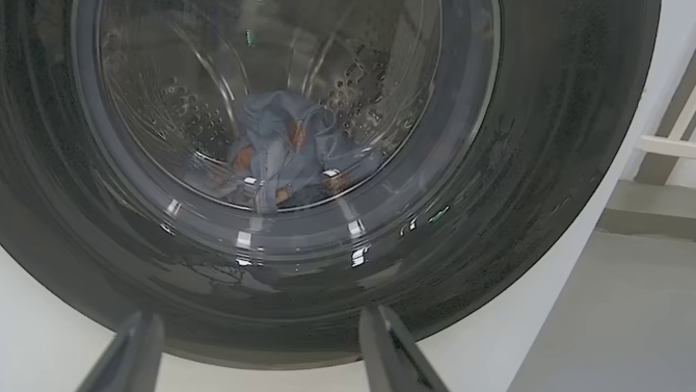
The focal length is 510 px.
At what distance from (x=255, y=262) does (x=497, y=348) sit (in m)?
0.28

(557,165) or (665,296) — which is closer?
(557,165)

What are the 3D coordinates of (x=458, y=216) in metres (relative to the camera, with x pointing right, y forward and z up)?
(0.084, 0.408, -0.017)

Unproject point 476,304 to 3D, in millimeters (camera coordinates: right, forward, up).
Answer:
(105, 433, -91)

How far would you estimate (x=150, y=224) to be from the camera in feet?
1.23

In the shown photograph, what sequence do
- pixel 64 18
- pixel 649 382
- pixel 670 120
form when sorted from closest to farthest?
1. pixel 64 18
2. pixel 649 382
3. pixel 670 120

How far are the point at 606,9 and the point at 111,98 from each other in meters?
0.33

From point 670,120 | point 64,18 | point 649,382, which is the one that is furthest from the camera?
point 670,120

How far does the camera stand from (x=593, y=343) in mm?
942

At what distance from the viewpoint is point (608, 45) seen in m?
0.35

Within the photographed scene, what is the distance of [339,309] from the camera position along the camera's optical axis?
413 millimetres

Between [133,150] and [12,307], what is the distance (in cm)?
17.6

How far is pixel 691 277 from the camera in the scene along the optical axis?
127.2 centimetres

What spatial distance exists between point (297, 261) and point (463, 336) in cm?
19.9

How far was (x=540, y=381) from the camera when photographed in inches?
32.25

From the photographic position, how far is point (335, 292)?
41.4cm

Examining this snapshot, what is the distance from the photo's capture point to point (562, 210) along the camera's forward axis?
0.40 meters

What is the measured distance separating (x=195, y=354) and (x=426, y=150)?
249mm

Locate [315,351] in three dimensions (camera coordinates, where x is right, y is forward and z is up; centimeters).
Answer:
(-2.8, 42.1, -13.3)

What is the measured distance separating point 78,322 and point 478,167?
355 millimetres

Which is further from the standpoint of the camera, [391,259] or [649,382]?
[649,382]

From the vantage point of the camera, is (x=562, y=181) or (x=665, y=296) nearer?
(x=562, y=181)

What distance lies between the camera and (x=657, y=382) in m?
0.88
